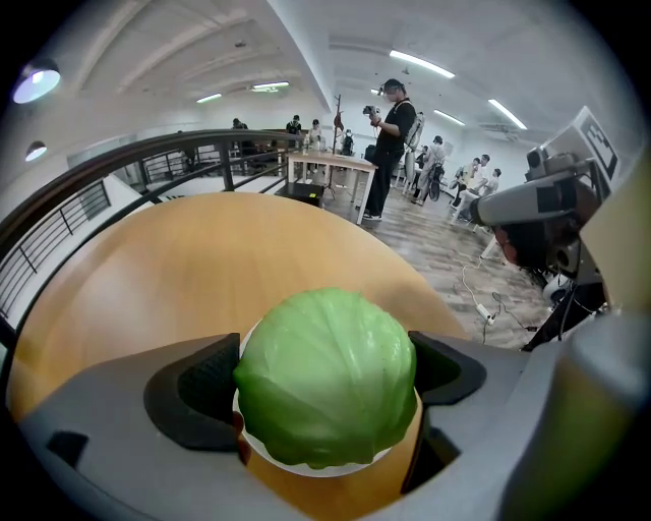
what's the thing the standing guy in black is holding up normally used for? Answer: It looks like a camera, which is used for taking photos or video.
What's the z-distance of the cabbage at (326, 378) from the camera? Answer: 6.5 cm.
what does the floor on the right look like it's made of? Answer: greyish wood or wood-look planks
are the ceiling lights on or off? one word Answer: on
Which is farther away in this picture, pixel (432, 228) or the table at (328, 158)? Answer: Pixel (432, 228).
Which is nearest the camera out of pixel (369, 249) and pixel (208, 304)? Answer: Pixel (208, 304) is closer.
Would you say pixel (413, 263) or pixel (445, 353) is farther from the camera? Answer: Pixel (413, 263), by depth.
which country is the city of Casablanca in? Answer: Morocco
